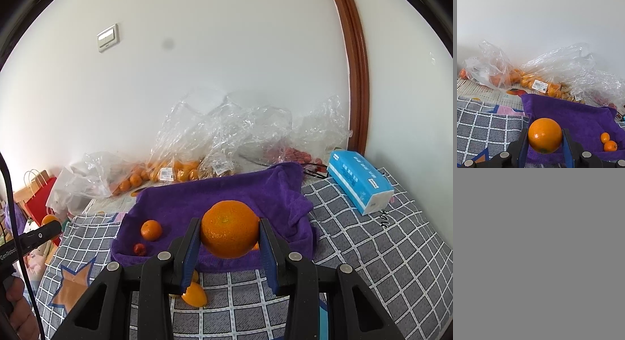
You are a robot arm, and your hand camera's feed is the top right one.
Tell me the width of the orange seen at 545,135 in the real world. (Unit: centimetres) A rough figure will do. 3 cm
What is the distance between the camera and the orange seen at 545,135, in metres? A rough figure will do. 0.10 m
